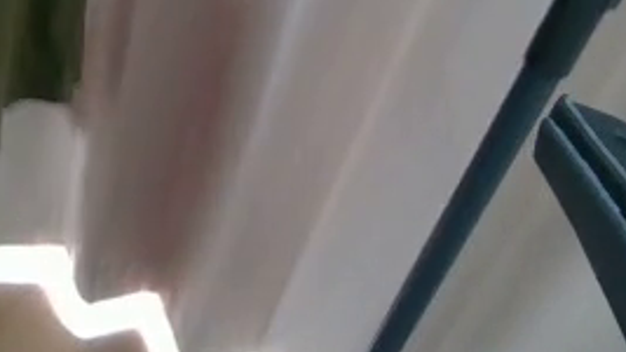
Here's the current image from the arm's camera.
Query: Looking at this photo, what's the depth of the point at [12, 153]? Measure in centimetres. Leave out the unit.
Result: 93.5
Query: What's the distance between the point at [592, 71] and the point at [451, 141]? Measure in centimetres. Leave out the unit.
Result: 14.4
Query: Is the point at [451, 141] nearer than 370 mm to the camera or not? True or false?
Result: False
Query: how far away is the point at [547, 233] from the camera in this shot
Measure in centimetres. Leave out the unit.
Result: 82.6
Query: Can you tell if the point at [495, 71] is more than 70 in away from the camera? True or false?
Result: False
